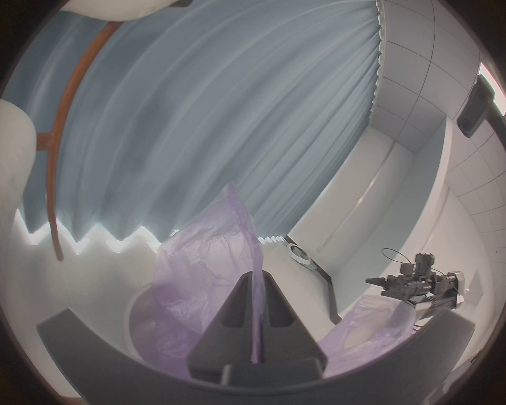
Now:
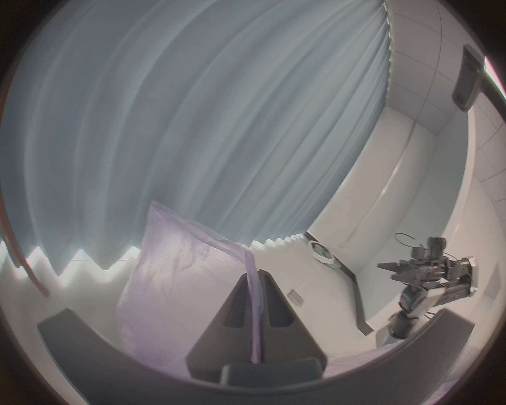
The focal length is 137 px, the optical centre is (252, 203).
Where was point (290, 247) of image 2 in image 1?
[272, 248]
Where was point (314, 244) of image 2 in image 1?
[293, 247]
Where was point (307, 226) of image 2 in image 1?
[287, 230]
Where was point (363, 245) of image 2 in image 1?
[338, 249]
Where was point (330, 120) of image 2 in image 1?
[307, 140]
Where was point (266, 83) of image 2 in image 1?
[257, 115]
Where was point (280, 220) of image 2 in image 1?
[262, 220]
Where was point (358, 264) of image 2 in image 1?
[333, 266]
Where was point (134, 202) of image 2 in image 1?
[153, 190]
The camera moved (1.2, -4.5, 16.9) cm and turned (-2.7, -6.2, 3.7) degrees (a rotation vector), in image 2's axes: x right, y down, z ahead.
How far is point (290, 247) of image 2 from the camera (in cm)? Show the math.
Same point in image 1: (272, 248)
Lens distortion: small
Corrected for the turn = (272, 248) rotated by (2.7, 6.2, -3.7) degrees = (290, 240)
Shift in y = 240 - 247 = -7 px, too small to triangulate
Depth by eye ≈ 137.2 cm
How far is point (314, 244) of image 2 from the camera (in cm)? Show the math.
Same point in image 1: (293, 247)
Lens distortion: small
Corrected for the turn = (293, 247) rotated by (2.7, 6.2, -3.7) degrees = (312, 238)
Shift in y = 238 - 244 = -6 px, too small to triangulate
Depth by eye ≈ 174.9 cm
